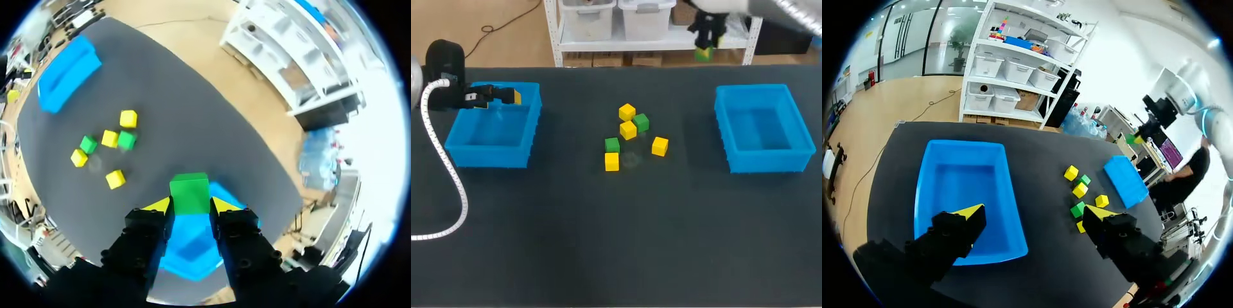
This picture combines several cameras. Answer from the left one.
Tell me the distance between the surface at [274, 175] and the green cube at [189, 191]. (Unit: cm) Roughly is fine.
About 31 centimeters.
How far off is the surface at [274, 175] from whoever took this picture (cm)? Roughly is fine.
About 34 centimeters.
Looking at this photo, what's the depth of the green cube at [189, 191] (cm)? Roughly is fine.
About 13 centimeters.
